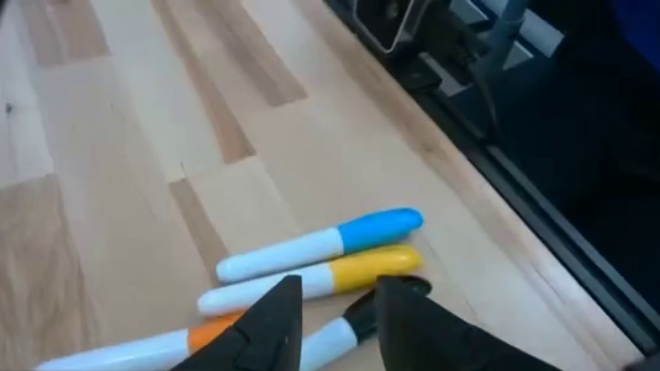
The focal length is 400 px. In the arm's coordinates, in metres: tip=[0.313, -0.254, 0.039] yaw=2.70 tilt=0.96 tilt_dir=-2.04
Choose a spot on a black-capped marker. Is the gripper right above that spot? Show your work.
Black-capped marker: at (358, 323)
Going straight down, the gripper lands at: (328, 343)
Error right in the picture ~ 0.011 m
Error up in the picture ~ 0.007 m
Picture right, in the arm's axes = (cos(yaw), sin(yaw)) = (cos(2.70), sin(2.70)) = (-0.904, 0.427)
Picture up, in the arm's axes = (-sin(yaw), cos(yaw)) = (-0.427, -0.904)
Move = error right * picture right + error up * picture up = 0.011 * (-0.904, 0.427) + 0.007 * (-0.427, -0.904) = (-0.013, -0.002) m
Goal = tip + move = (0.313, -0.254) + (-0.013, -0.002) = (0.300, -0.256) m
Length of the move = sqrt((-0.013)**2 + (-0.002)**2) = 0.013 m
Lined up (within 0.02 m)? 0.013 < 0.02, so yes
